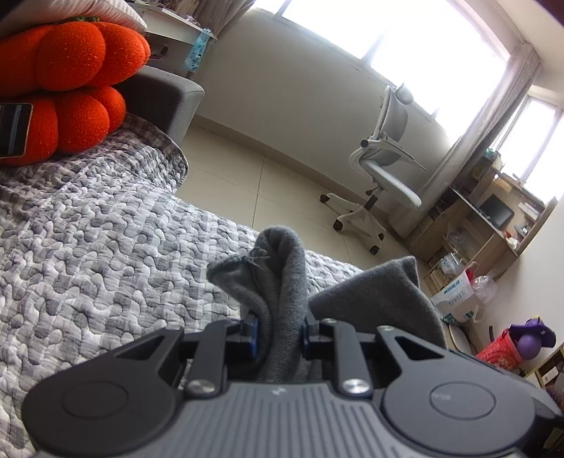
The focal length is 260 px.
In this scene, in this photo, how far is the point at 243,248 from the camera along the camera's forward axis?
0.384m

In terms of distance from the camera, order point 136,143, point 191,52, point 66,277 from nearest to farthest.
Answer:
point 66,277
point 136,143
point 191,52

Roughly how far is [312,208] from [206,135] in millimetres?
988

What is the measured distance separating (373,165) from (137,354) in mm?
1822

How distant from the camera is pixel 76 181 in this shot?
29.4 centimetres

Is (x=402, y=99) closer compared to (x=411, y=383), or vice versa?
(x=411, y=383)

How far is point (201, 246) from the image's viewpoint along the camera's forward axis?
1.110 feet

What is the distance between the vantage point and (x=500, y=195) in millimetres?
1740

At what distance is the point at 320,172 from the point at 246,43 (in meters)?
1.258

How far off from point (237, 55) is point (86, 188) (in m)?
1.886

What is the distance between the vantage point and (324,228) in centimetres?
161.6

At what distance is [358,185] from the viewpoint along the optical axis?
224.4cm

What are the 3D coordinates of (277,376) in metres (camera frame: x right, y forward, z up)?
(0.000, 0.104, -0.055)

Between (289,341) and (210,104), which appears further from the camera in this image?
(210,104)

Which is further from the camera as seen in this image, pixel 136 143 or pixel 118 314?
pixel 136 143

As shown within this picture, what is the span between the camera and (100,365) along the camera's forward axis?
0.198 feet

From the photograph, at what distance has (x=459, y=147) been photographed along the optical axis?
69.44 inches

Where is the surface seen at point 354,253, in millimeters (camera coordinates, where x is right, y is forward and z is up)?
(462, 1561, -35)

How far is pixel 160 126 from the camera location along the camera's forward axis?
20.58 inches

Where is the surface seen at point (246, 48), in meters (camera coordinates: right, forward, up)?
(-0.238, 1.560, 1.508)

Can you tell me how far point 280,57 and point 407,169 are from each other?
141.0cm

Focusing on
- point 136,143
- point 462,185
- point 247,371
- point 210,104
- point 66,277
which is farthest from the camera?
point 462,185

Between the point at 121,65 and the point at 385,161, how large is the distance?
1.856 metres
